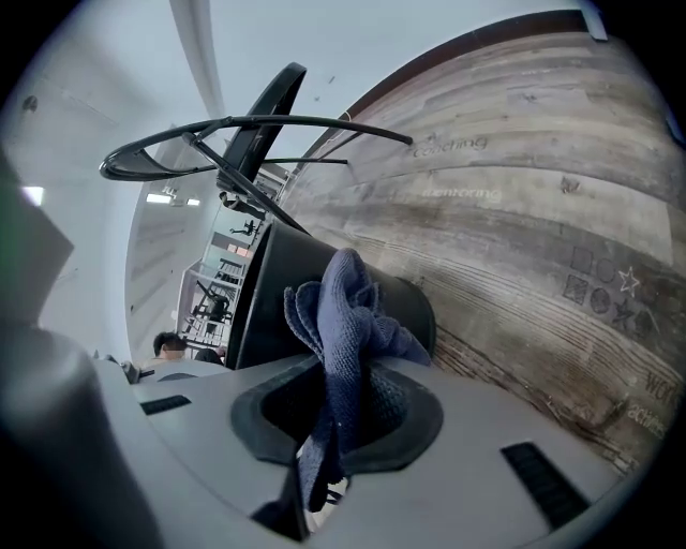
<question>Is the cloth at 343,316 in excess of 3.2 cm from the lens?</question>
<answer>yes</answer>
<question>Compute the depth of the point at 300,315 in camera coordinates. Roughly is fine.</question>
<answer>Somewhere near 9 cm.</answer>
<question>Report the depth value at the point at 352,341. Roughly is fine.</question>
<answer>Around 8 cm.</answer>
